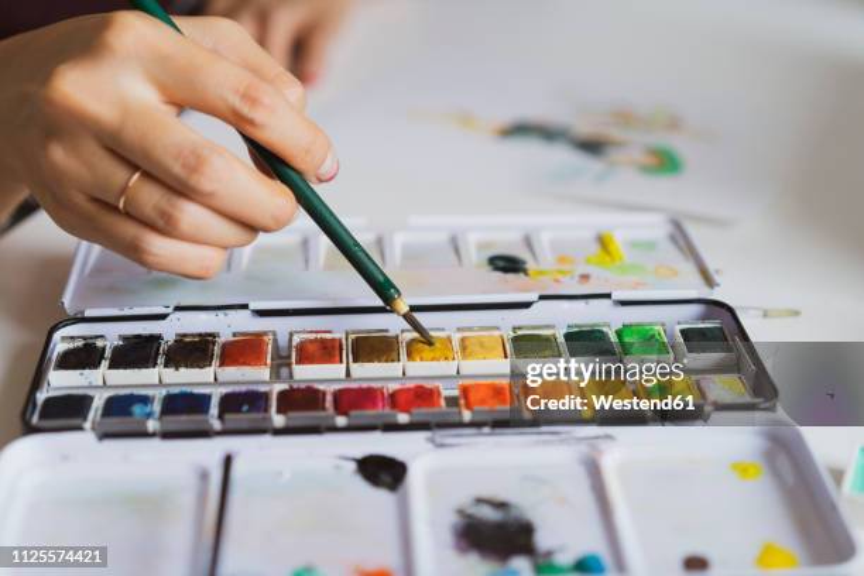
What distance separates the paint pan located at (552, 401) from the camera (centimeters)? A rough figure will do. Return JSON. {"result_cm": 43}
What distance separates the watercolor paint set located at (374, 356) from the camera (centimeters)? A rough figure will do. Return JSON. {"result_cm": 44}
What distance separates the open paint box lid located at (420, 264) from the camera (centimeters)? A rough figure will do. Return JSON. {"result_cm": 48}
What distance separates the spot at (569, 349) from the camera (centimeters)? A rough figure will do. Return JSON. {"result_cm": 45}
What distance separates the green brush handle located at (329, 223) from the camera (centimeters)? A rough figure will do. Return JSON. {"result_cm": 43}
